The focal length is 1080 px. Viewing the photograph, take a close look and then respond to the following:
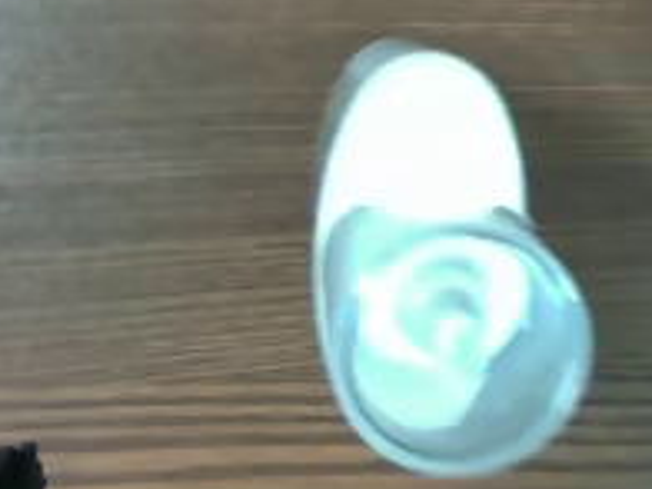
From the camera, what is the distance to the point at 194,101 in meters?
0.259

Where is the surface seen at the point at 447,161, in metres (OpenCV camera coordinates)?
(0.018, -0.012, 0.159)

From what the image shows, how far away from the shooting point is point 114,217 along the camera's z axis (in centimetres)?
26.4

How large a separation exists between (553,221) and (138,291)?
9.9 cm

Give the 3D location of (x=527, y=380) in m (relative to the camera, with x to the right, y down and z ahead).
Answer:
(0.024, 0.016, 0.128)

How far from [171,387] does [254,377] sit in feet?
0.062

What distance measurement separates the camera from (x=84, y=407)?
0.272 metres

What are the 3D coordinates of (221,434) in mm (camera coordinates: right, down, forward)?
(-23, 44, 274)

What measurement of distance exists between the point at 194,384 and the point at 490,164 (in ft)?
0.426

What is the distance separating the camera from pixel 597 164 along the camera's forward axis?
0.263 m

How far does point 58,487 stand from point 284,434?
0.052 meters

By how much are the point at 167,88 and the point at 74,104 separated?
20 mm

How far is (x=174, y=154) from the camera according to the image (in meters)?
0.261

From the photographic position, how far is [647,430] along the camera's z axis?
0.278 meters

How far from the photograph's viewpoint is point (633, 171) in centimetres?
26.3

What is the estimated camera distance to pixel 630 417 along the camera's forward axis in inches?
10.90

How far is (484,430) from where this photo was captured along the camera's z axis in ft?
0.429
